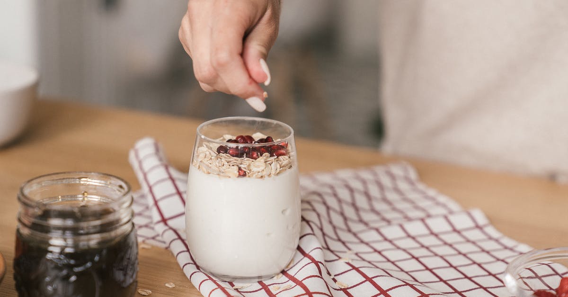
Camera distance of the clear glass located at (x=244, y=198) (cm)? Number only.
53.5
Say which is more distant from the camera: the spot at pixel (x=263, y=240) or the checkered kitchen towel located at (x=345, y=234).
checkered kitchen towel located at (x=345, y=234)
Depth reading at the spot at pixel (x=392, y=210) (cm)? Number only.
71.2
distance camera the spot at pixel (x=216, y=20)
(Unit: cm) Number only.
53.7
From this vantage point, how far off is the spot at pixel (x=536, y=104) (cm)? Number only.
84.2
